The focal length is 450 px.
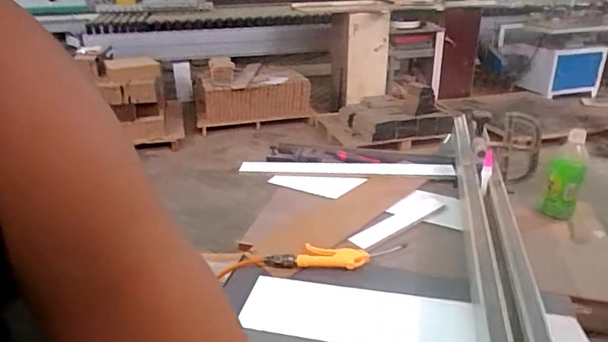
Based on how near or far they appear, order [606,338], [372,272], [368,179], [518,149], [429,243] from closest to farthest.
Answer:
1. [372,272]
2. [429,243]
3. [518,149]
4. [368,179]
5. [606,338]

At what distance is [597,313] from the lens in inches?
68.77

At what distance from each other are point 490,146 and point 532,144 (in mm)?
90

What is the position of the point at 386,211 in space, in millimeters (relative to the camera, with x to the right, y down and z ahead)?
(193, 95, 1056)

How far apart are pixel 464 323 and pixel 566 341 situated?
0.490ft

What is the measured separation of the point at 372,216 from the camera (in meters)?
1.05

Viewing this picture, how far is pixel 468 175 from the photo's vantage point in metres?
1.11

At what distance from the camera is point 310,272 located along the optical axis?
84.8cm

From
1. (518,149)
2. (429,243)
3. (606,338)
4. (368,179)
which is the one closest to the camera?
(429,243)

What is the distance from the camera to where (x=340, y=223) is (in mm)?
1032

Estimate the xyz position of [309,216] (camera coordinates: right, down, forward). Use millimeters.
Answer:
(13, 106, 1062)

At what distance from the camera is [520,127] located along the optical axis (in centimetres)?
103.8

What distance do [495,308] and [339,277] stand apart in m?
0.29

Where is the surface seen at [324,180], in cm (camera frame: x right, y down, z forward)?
(5.6, 2.5, 122.4)

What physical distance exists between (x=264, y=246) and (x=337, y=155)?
0.42 meters

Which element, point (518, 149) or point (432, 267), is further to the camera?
point (518, 149)

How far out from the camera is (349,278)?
0.84 meters

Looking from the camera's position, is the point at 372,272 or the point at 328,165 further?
the point at 328,165

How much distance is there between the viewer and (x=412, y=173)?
1225 mm

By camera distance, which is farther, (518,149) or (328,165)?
(328,165)

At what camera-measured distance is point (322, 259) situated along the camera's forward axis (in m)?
0.87

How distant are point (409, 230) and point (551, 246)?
0.30 m

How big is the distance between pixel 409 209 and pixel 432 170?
0.21 meters
